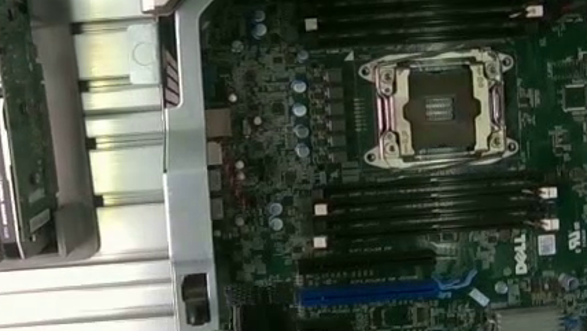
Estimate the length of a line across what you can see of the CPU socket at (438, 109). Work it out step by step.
True span ≈ 8.3 cm
Endpoints: (378, 112), (504, 106)
Span in pixels = √((504 − 378)² + (112 − 106)²) = 126 px
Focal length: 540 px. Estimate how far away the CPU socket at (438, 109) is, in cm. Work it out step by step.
Depth = focal length × true span ÷ span in pixels = 540 × 8.3 ÷ 126 = 35.6 cm
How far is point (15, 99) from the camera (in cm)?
29.7
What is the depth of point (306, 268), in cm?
35.2
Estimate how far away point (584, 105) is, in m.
0.354
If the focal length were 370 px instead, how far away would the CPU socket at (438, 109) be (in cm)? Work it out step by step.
Depth = focal length × true span ÷ span in pixels = 370 × 8.3 ÷ 126 = 24.4 cm
